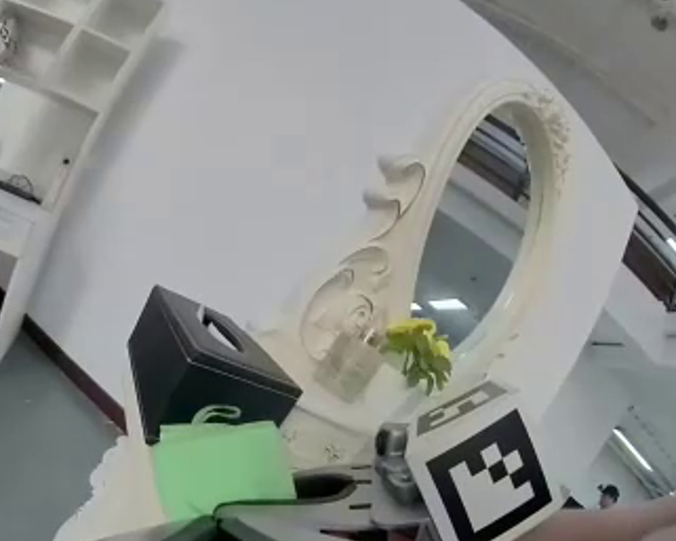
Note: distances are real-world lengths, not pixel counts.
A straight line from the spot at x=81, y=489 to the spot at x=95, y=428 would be 363 millimeters long.
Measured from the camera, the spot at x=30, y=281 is 1051 millimeters away.
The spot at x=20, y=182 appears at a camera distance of 1082 millimeters.
